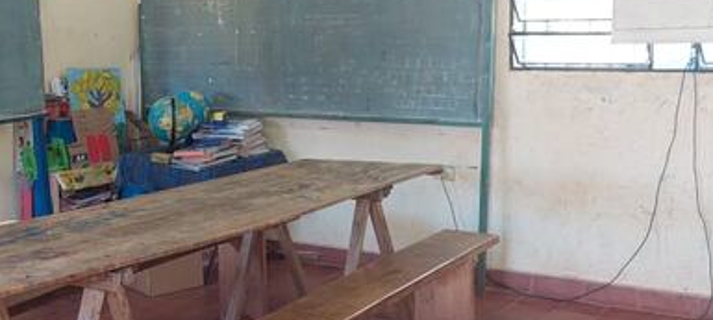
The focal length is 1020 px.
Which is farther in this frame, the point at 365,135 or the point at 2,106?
the point at 365,135

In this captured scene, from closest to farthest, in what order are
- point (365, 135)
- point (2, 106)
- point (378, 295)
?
point (378, 295) → point (2, 106) → point (365, 135)

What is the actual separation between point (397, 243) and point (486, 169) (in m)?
0.77

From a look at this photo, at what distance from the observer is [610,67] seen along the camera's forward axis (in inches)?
187

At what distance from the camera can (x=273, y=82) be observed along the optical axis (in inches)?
216

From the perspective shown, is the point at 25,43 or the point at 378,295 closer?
the point at 378,295

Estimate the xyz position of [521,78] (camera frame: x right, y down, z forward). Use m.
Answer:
(0.78, -0.39, 4.98)

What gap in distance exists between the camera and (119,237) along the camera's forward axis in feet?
9.31

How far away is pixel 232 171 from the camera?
520 cm

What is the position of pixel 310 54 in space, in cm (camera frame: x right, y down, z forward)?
(-25, -55, 536)

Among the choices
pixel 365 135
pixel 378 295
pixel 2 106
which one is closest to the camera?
pixel 378 295

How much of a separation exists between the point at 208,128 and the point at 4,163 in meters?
1.08

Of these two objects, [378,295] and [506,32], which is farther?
[506,32]

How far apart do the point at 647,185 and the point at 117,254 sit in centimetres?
287

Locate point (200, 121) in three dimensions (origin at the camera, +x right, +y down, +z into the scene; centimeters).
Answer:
(-83, -21, 542)

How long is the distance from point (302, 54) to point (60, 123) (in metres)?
1.31

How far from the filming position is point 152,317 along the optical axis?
15.2ft

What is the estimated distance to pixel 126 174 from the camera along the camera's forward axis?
5.12m

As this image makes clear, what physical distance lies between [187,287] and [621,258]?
6.96 ft

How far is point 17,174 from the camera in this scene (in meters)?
5.03

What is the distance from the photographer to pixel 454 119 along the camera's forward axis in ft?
16.3

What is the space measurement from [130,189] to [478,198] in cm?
176

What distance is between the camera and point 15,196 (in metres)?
5.08
